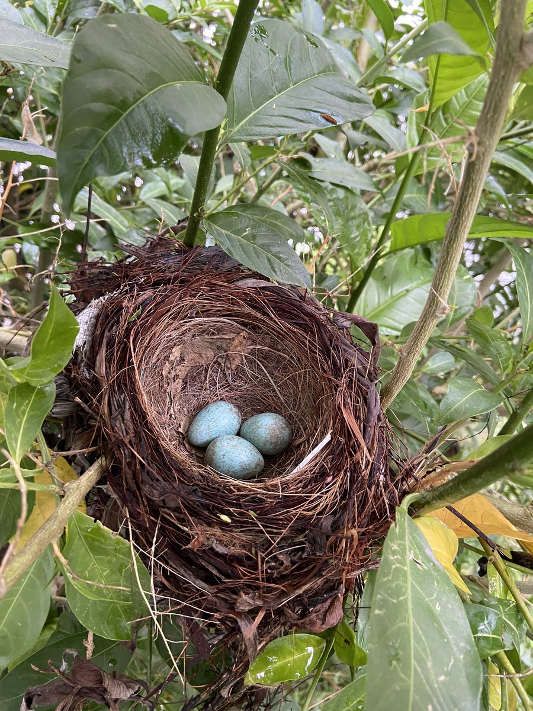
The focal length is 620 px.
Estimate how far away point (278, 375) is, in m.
0.369
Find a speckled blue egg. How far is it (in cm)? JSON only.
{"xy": [234, 457], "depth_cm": 33.6}
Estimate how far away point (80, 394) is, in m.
0.248
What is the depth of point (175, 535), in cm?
23.7
